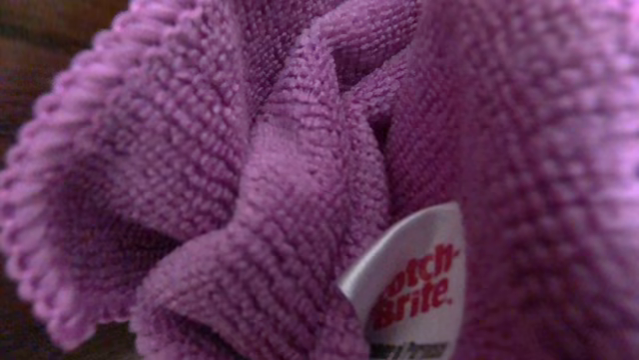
Input: The spot at x=377, y=339 and the spot at x=372, y=112: which of them is farther from the lens?
Output: spot at x=372, y=112
Input: distance camera the spot at x=279, y=320
I need it in cm. A rough figure will do.
Output: 7
Input: What's the range from the camera to the spot at x=322, y=280? I need it in cm. A rough figure will do.
Output: 7
Input: From where this photo was taken, how far away is the spot at x=313, y=327? I need it in cm. A rough figure will do.
Output: 6
Input: What depth does the camera see the spot at x=332, y=289 at? I need it in cm. A rough figure will do.
Output: 7
